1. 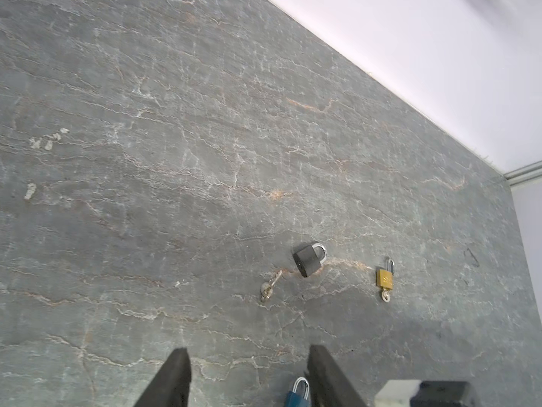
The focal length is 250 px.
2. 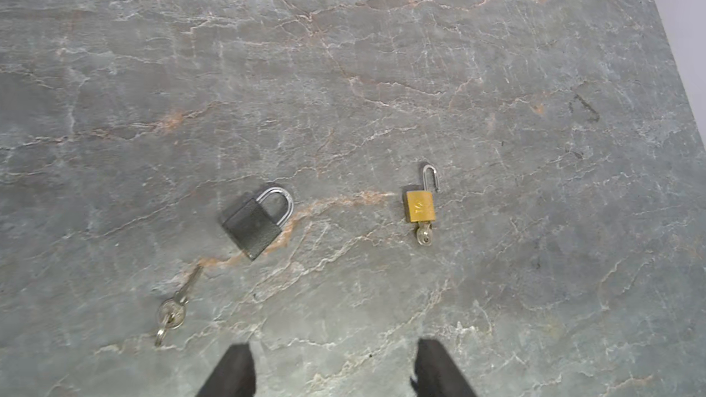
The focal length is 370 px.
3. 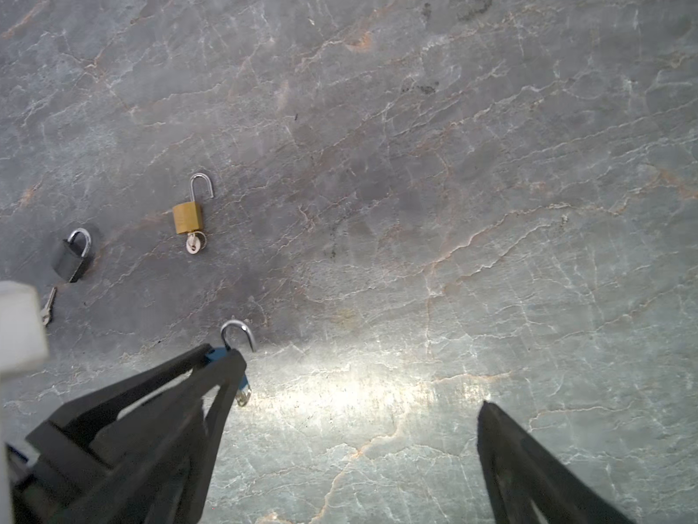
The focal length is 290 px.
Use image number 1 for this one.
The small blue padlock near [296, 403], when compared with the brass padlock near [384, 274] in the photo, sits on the left.
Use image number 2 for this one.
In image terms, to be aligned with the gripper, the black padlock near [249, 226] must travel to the right.
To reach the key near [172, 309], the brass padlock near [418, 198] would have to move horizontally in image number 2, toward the left.
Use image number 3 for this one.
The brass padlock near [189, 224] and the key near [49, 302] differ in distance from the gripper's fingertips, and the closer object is the brass padlock.
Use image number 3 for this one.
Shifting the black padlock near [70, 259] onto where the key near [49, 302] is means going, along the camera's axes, 3.9 cm left, 4.4 cm down and 1.9 cm forward.
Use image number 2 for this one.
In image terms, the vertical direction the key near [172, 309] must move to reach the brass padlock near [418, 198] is up.
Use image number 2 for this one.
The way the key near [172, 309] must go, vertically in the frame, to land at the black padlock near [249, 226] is up.
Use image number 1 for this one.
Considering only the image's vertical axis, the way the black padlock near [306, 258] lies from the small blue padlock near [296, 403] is up.
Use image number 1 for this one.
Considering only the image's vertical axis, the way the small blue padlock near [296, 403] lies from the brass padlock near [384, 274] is down.
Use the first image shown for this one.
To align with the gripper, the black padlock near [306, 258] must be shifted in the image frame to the left.
